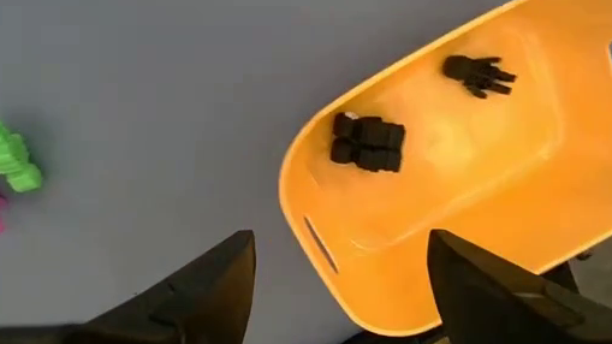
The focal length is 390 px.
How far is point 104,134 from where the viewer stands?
191 millimetres

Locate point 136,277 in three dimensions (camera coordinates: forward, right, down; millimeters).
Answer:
(218, -95, 59)

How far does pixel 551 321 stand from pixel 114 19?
0.626 ft

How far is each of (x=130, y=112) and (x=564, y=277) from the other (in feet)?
0.801

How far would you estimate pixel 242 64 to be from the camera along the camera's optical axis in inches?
7.35

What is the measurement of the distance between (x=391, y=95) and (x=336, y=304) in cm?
12.8

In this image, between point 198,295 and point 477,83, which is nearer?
point 198,295

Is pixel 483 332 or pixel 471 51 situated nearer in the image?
pixel 483 332

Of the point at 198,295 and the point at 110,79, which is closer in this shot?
the point at 198,295

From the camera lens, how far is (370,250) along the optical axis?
0.219 metres

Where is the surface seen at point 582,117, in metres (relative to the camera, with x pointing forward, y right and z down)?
(0.188, 0.134, -0.026)

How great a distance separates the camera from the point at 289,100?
194 mm

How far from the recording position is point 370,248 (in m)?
0.219

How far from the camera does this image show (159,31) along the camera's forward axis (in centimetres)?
17.8

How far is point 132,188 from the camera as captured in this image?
201mm

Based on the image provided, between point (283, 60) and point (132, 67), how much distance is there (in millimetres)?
69

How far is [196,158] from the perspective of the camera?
19.9cm

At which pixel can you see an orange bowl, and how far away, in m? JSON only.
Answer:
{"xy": [575, 209], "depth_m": 0.179}
